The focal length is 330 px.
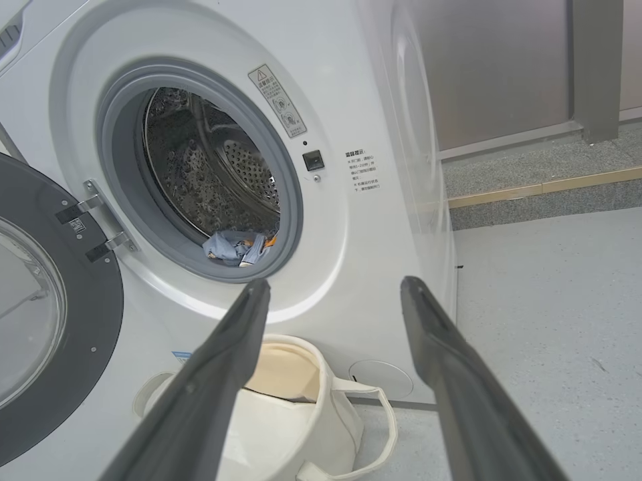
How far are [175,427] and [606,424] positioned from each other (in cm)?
65.9

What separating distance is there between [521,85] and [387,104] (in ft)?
3.310

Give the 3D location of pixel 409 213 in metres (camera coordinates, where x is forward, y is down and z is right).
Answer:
(0.393, -0.033, 0.107)

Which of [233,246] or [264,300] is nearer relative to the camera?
[264,300]

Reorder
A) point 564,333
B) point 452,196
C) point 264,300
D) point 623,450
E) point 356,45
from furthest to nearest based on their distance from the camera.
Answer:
point 452,196
point 564,333
point 623,450
point 356,45
point 264,300

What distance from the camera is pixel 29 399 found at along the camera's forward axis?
49.2 cm

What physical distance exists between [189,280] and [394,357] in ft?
1.287

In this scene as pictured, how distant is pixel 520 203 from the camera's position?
947 millimetres

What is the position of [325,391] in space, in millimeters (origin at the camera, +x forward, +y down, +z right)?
(437, 202, 6)

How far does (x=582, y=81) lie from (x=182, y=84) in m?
1.193

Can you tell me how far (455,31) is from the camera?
103.6 centimetres

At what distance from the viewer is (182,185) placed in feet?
2.468

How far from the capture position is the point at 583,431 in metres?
0.466

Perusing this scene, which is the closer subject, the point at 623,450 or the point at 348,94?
the point at 348,94

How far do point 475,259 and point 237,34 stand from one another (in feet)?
2.620

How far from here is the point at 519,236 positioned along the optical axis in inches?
35.74

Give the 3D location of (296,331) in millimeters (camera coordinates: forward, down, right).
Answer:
(561, 156, -42)

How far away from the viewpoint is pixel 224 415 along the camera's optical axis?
0.236 feet

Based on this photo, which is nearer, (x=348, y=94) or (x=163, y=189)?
(x=348, y=94)

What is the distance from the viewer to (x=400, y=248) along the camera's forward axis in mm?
406

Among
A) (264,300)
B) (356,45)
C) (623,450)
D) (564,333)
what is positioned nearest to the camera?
(264,300)

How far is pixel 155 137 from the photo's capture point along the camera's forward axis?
60.7cm

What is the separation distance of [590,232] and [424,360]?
101.6 cm
